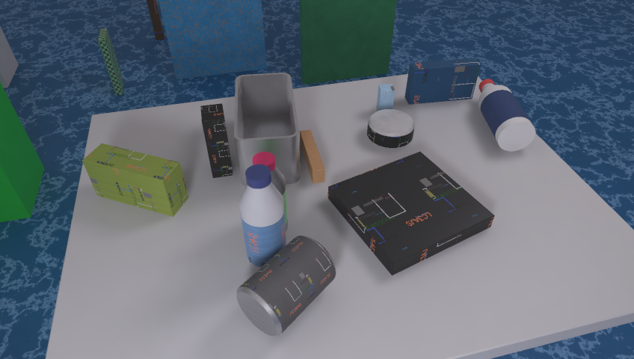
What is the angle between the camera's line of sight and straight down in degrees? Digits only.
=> 48
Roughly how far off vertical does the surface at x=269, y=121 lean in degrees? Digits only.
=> 90
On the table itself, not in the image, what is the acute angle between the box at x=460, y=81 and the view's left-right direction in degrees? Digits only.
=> 9
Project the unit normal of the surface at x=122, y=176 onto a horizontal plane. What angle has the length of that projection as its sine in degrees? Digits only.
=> 90
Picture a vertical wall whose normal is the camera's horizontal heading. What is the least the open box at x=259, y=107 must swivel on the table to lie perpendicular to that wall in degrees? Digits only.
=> 7
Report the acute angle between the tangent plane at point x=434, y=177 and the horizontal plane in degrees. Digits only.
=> 0
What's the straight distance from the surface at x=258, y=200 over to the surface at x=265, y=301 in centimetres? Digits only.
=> 12
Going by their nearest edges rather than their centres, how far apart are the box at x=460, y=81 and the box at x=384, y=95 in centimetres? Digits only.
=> 4
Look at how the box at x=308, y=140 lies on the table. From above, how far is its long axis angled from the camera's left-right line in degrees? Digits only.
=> 78
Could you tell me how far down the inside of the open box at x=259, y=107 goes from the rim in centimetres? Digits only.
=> 9
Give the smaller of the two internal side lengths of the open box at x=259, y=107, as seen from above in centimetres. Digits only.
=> 9
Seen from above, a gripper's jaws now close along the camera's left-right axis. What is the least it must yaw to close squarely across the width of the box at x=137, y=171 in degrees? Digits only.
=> 71
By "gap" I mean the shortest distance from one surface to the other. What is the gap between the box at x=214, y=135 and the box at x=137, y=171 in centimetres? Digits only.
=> 6
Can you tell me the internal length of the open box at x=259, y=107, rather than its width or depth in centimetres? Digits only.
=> 19
